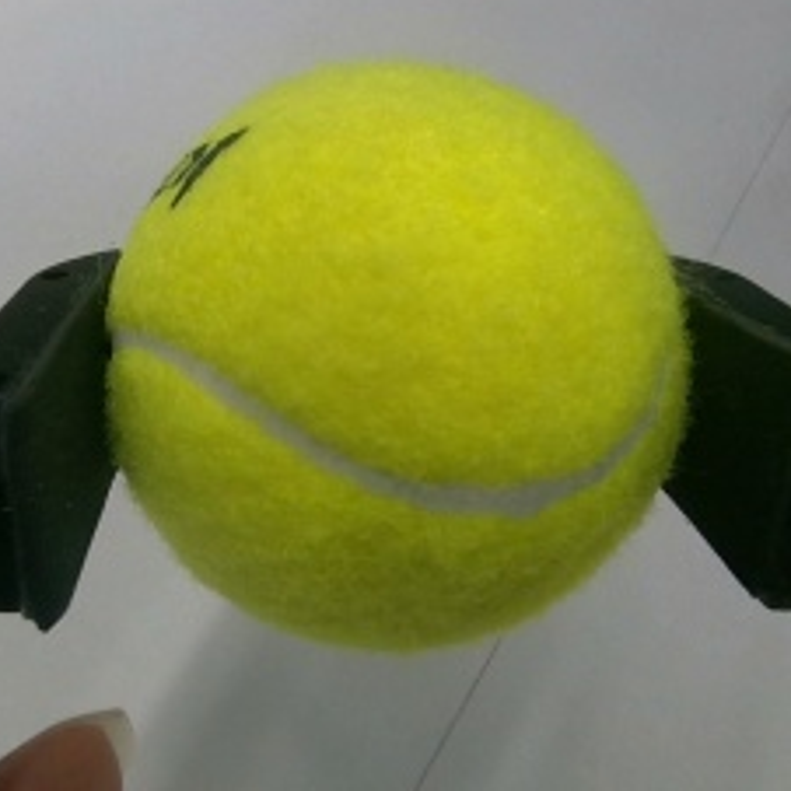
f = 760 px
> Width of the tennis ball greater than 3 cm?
yes
